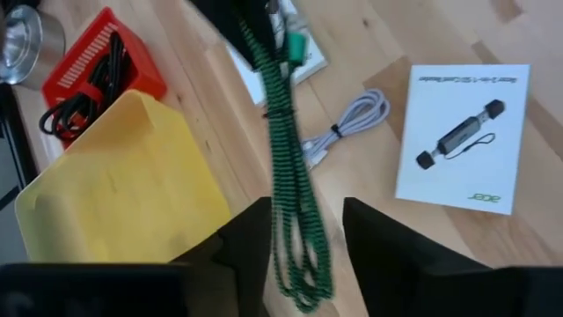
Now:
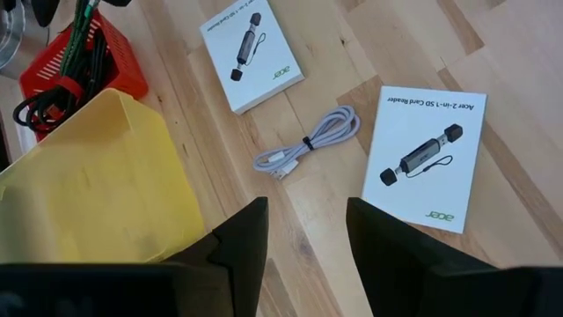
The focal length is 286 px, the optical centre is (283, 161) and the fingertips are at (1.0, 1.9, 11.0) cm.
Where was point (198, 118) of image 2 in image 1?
[219, 114]
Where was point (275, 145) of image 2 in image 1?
[302, 135]
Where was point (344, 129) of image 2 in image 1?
[373, 114]
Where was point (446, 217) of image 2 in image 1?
[492, 198]
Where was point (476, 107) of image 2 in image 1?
[518, 80]
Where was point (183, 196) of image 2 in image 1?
[210, 194]
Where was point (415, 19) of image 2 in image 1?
out of view
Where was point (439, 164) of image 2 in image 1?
[480, 143]
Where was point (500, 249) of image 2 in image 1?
[553, 230]
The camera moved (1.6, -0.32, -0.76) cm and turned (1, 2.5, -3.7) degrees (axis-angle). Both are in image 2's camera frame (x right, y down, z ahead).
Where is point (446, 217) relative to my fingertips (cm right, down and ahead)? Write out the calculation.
Match in image 1: (492, 198)
Lens distortion: small
Corrected for the turn = (492, 198) rotated by (-1, -2.5, 3.7) degrees = (471, 215)
Disparity in x = 471 − 446 = 25 px
Pixels from centre = 471 − 283 = 188 px
Depth = (focal length × move right − pixels from centre × move ahead) / disparity = (286 × 1.6 − 188 × (-0.76)) / 25 = (457.6 − (-142.88)) / 25 = 600.48 / 25 = 24.0 cm
Right of the camera = (x − centre x) × depth / focal length = (446 − 283) × 24.0 / 286 = 13.7 cm
Down from the camera = (y − centre y) × depth / focal length = (217 − 161) × 24.0 / 286 = 4.7 cm
Offset = (right, down, depth) − fingertips = (13.7, 4.7, 24.0) − (1.0, 1.9, 11.0) = (12.7, 2.8, 13.0) cm
If I closed now, would that point be between the fingertips? no
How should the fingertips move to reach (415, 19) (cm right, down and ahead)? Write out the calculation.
Match in image 1: out of view, so can't triangulate
Estimated depth ≈ 26.9 cm
Right of the camera ≈ 12.6 cm
Down from the camera ≈ -13.5 cm
Offset = (right, down, depth) − fingertips = (12.6, -13.5, 26.9) − (1.0, 1.9, 11.0) = (11.6, -15.4, 15.9) cm
If I closed now, would that point be between the fingertips? no
